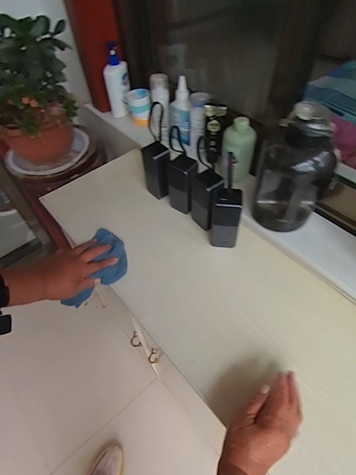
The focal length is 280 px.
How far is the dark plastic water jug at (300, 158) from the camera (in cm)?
51.8
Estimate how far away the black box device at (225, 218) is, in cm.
56.5
